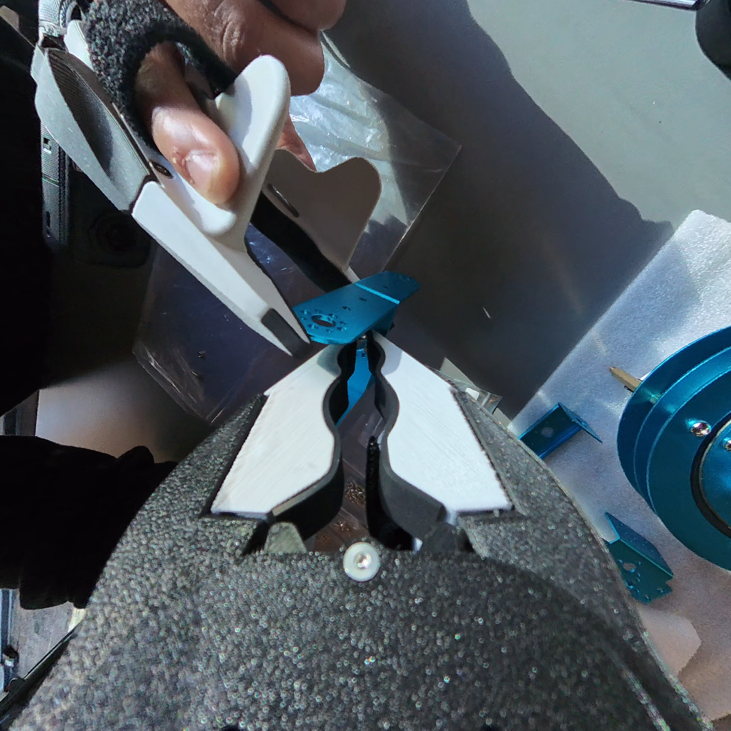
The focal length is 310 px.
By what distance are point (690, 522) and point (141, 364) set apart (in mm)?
427

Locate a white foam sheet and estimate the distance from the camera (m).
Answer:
[632,336], 0.189 m

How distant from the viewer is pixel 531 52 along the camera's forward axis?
0.165 m

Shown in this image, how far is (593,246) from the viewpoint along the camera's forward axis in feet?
0.601

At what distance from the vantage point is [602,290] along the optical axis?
189 millimetres

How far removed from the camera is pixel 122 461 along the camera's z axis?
1.034 ft

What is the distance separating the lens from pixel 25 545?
0.820 ft

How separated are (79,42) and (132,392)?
31.5 centimetres

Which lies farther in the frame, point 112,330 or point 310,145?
point 112,330

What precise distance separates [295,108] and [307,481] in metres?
0.243

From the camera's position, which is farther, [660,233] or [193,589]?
[660,233]

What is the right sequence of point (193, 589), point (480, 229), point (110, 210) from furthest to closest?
point (480, 229) → point (110, 210) → point (193, 589)

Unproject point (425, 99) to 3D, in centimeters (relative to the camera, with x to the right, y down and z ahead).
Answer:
(3.6, -16.0, 18.4)

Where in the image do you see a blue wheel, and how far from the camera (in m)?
[680,455], 0.134 m

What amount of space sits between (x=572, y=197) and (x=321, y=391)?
0.626 feet

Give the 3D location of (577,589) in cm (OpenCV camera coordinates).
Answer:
(3.6, 3.8, 5.1)

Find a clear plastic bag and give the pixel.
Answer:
[375, 158]

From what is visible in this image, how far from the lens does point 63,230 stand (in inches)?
6.08

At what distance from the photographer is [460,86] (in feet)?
0.583

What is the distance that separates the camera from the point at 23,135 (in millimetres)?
281

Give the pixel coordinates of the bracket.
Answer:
[356,304]
